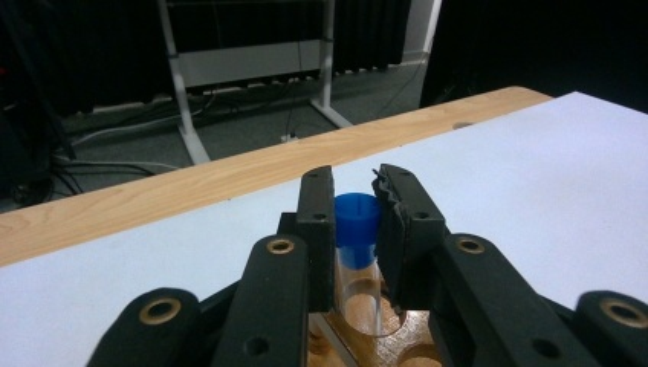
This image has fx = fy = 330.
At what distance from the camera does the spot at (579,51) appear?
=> Approximately 1.014 meters.
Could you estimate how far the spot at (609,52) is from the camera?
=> Approximately 0.945 meters.
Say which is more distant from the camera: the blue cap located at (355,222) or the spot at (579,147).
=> The spot at (579,147).
